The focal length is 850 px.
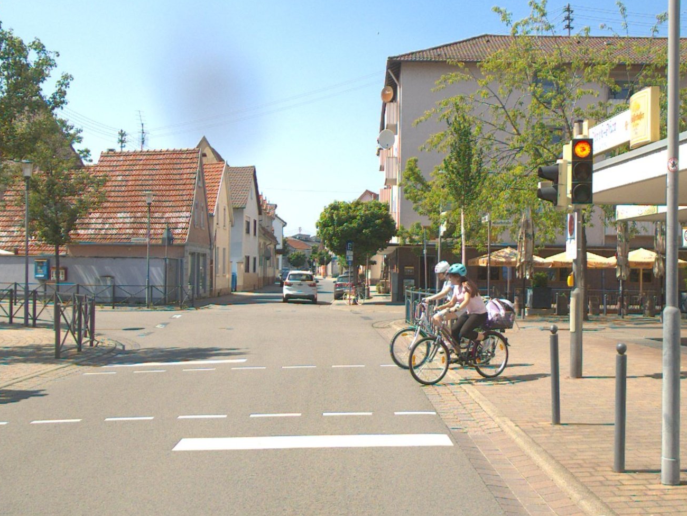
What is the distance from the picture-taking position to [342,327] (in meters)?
23.7

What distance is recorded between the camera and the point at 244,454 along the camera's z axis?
7.07 metres

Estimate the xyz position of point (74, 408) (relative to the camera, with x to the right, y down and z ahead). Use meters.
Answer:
(-2.98, 1.60, 9.53)

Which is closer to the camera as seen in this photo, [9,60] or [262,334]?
[9,60]

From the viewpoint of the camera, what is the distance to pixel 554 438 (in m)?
7.24

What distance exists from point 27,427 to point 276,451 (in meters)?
2.92

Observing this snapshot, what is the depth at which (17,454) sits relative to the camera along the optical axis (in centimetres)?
740

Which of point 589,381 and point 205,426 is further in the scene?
point 589,381

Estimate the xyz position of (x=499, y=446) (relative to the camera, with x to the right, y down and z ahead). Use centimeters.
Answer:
(136, 157, 740)

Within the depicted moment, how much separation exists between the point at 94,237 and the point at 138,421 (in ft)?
120

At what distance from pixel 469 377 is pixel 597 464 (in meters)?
5.06

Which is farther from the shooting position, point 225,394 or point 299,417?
point 225,394

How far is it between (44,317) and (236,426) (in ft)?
75.4

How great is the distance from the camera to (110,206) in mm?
44856

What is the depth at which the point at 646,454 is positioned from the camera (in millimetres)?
6583

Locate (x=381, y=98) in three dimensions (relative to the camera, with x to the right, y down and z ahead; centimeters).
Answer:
(207, -814, 4577)

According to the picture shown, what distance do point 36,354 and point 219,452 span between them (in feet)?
33.2

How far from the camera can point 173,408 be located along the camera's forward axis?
950 centimetres

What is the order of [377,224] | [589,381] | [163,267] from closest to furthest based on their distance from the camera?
[589,381]
[163,267]
[377,224]

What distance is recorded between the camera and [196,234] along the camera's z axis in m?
44.8

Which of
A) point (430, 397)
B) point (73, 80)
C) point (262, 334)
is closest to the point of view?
point (430, 397)

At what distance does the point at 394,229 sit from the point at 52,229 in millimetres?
16155

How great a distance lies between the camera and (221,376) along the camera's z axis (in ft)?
39.3
